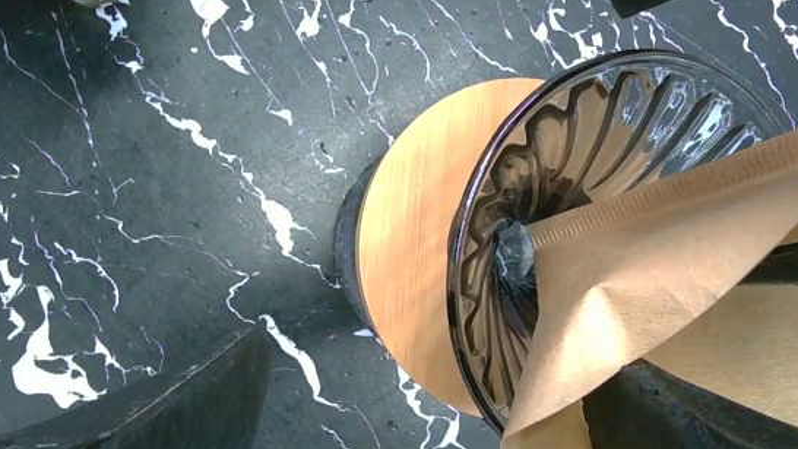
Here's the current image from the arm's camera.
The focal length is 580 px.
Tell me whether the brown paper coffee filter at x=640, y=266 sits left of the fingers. No
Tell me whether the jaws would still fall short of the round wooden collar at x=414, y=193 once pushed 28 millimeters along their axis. Yes
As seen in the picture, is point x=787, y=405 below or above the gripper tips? Below
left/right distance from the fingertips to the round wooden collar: Left: 3 millimeters
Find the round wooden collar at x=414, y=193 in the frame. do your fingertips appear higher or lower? Lower
